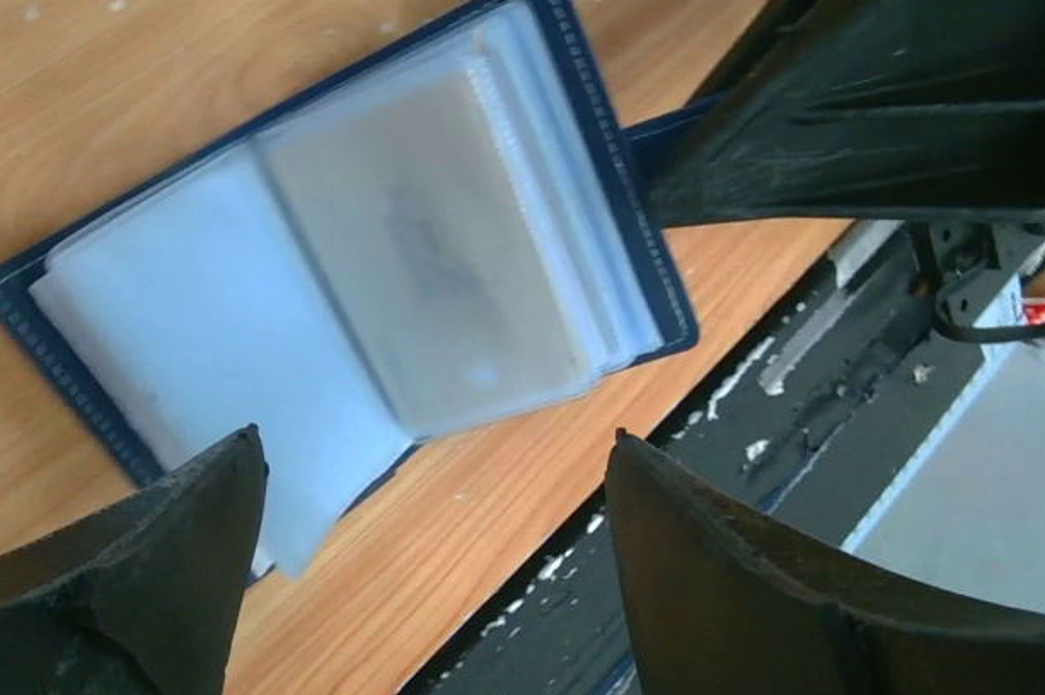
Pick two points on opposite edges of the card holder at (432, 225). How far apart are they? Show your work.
Actual size ~ 14.2 cm
Edges: (104, 444), (626, 144)
Size in pixels = sqrt((626 - 104)**2 + (444 - 144)**2) = 602 px
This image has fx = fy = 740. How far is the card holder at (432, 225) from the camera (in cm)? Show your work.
Depth = focal length * actual size / size in pixels = 740 * 14.2 / 602 = 17.5 cm
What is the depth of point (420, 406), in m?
0.21
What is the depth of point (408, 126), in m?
0.17
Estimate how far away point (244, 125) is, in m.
0.18
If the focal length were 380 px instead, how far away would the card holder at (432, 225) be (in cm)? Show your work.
Depth = focal length * actual size / size in pixels = 380 * 14.2 / 602 = 9.0 cm
